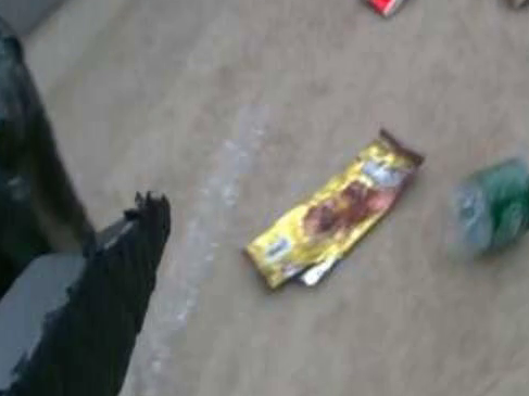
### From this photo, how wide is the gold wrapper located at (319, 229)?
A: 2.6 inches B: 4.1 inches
A

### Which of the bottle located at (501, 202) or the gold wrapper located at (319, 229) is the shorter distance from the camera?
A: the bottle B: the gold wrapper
A

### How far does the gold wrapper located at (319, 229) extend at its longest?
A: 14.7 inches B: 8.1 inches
B

